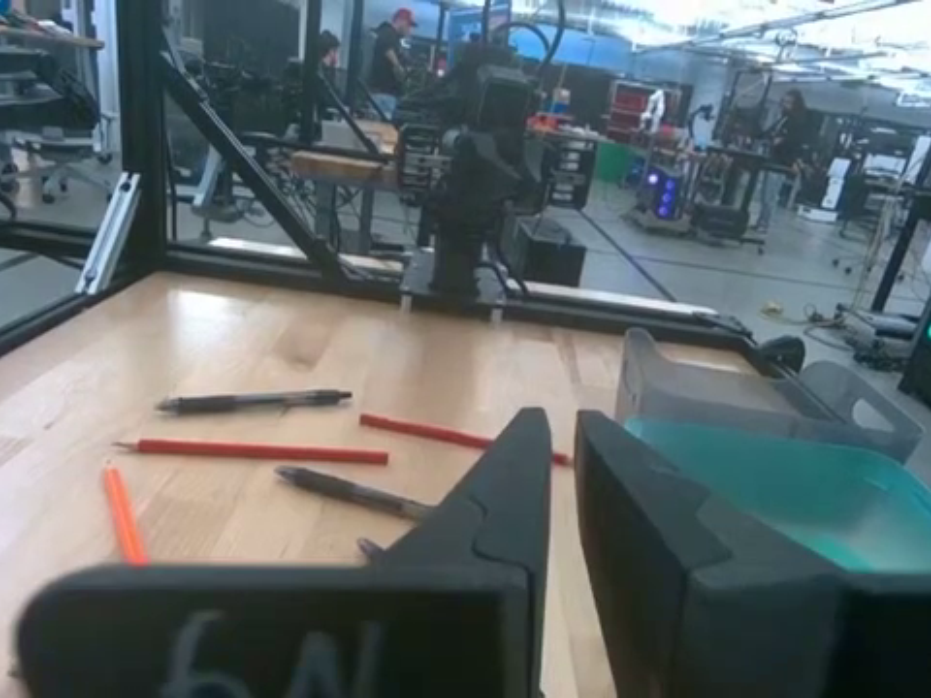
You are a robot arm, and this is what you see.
(1) Which way should I push the black pen at (305, 477) to get it closer to the thin orange pencil at (115, 487): left or right, from the camera's view?
Solution: left
(2) To grab the black pen at (305, 477) from the side while staying clear of the thin orange pencil at (115, 487), approach from its right or left side, camera's view?
Solution: right
